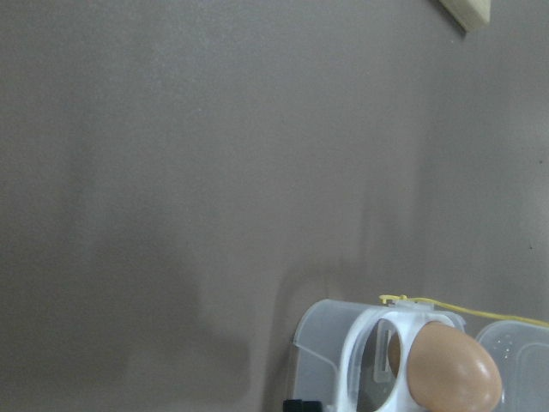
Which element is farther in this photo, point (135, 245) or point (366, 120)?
point (366, 120)

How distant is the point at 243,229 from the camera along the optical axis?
0.170 m

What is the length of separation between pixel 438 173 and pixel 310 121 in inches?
5.14

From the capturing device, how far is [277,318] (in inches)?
7.17

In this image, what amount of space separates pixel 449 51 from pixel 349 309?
0.725ft

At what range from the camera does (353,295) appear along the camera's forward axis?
21.8 centimetres

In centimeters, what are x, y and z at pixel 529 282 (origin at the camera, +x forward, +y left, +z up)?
(39.8, -25.5, -7.4)

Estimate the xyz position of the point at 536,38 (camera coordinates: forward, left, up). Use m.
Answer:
(0.427, -0.282, 0.184)

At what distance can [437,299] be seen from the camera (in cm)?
27.7

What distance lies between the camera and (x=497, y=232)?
346 millimetres

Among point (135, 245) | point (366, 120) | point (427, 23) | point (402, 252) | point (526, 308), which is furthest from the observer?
point (526, 308)

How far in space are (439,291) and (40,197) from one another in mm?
252

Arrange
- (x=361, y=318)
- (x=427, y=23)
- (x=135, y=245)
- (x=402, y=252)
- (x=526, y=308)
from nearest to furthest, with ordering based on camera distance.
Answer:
(x=135, y=245) < (x=361, y=318) < (x=402, y=252) < (x=427, y=23) < (x=526, y=308)

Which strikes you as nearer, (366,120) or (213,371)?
(213,371)

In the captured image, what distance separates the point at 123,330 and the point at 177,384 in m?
0.032

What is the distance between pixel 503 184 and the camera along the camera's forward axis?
1.180 ft

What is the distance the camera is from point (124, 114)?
138mm

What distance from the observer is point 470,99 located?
317 millimetres

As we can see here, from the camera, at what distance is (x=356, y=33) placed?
0.223 metres

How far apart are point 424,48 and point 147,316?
0.245 metres

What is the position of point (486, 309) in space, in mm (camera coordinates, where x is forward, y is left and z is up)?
(330, -176, -84)

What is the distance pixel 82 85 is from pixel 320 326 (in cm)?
13.6

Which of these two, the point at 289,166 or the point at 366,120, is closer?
the point at 289,166
